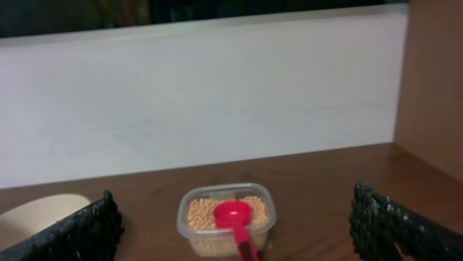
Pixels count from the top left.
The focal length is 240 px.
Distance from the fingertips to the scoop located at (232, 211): 32.8 centimeters.
